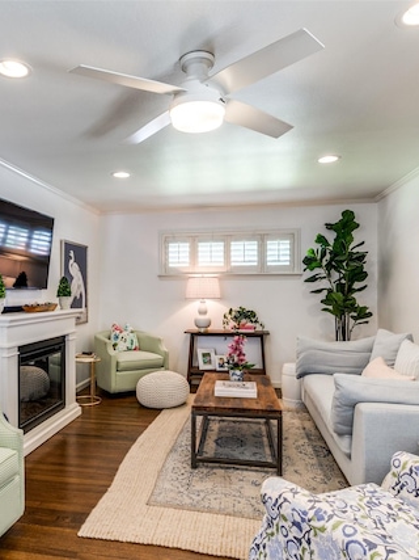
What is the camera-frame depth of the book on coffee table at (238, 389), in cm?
321.1
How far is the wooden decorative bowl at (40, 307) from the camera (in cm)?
363.9
